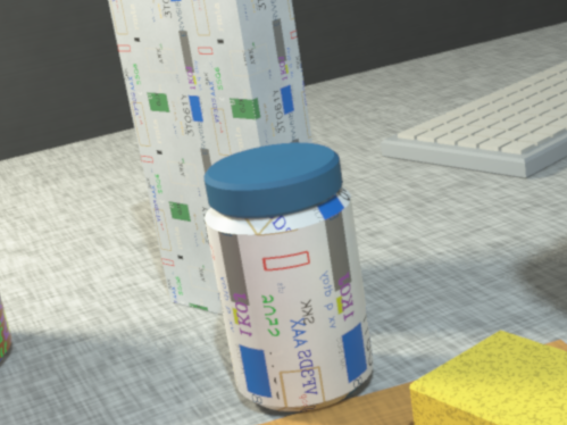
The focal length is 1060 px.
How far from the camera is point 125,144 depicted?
0.943 meters

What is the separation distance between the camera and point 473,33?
44.01 inches

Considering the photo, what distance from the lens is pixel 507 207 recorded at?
658 millimetres

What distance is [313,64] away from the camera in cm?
105.2

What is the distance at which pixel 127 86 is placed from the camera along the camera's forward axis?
1.826 feet

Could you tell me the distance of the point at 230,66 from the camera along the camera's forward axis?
500 millimetres

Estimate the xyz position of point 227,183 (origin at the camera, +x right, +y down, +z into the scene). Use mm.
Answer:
(-23, -12, 431)

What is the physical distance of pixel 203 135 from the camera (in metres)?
0.530

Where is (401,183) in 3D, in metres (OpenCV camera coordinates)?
(0.082, -0.020, 0.732)

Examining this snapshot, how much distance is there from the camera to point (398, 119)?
88.7cm

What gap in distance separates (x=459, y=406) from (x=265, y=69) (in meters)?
0.193

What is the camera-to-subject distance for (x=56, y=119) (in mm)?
964

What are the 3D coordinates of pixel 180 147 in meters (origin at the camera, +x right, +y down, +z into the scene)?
(-0.053, -0.033, 0.545)
